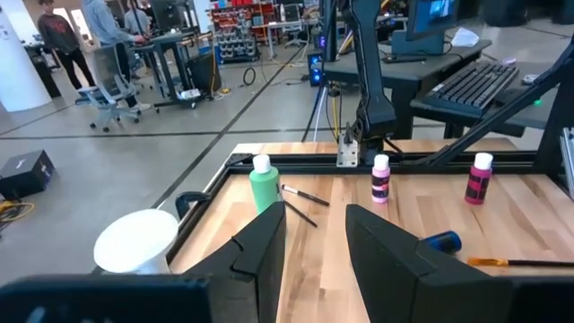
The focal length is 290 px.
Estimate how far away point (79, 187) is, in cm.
246.1
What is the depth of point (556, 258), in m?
0.435
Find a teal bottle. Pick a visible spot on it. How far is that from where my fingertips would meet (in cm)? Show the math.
Where the fingertips would meet: at (316, 214), depth ≈ 11.0 cm
Teal bottle: at (264, 176), depth ≈ 48.0 cm
Forward = object depth − fingertip depth = 48.0 − 11.0 = 37.0 cm
Right of the fingertips ≈ -5.2 cm
Down from the fingertips ≈ 0.1 cm
Distance = √(forward² + right² + down²) = √(37.0² + (-5.2)² + 0.1²) = 37.4 cm
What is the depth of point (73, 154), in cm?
306.7
